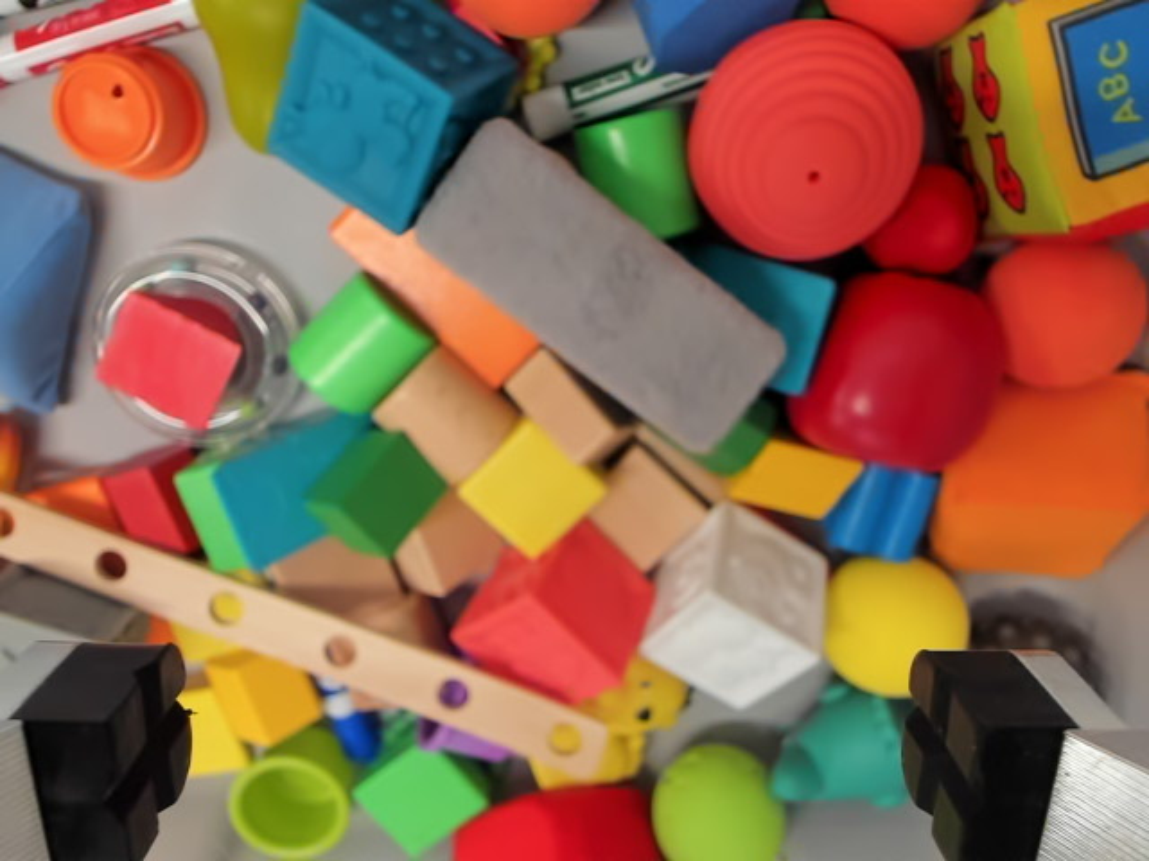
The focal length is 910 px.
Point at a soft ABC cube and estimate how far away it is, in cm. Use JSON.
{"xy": [392, 81], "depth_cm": 28.0}
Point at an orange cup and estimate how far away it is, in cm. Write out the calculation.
Pixel: (130, 112)
Edge pixels: (129, 49), (129, 176)
Span in pixels = 176 − 49 = 127 px
True span ≈ 4.5 cm
Depth = focal length × true span / span in pixels = 910 × 4.5 / 127 = 32.2 cm
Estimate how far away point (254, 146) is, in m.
0.343
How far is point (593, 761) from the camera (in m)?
0.375
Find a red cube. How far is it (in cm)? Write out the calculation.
Pixel: (557, 623)
Edge pixels: (520, 680), (611, 545)
Span in pixels = √((611 − 520)² + (680 − 545)²) = 163 px
True span ≈ 6.8 cm
Depth = focal length × true span / span in pixels = 910 × 6.8 / 163 = 38.0 cm
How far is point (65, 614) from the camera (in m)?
0.358
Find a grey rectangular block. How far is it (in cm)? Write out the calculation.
Pixel: (512, 219)
Edge pixels: (452, 170), (748, 406)
Span in pixels = √((748 − 452)² + (406 − 170)²) = 379 px
True span ≈ 12.7 cm
Depth = focal length × true span / span in pixels = 910 × 12.7 / 379 = 30.5 cm
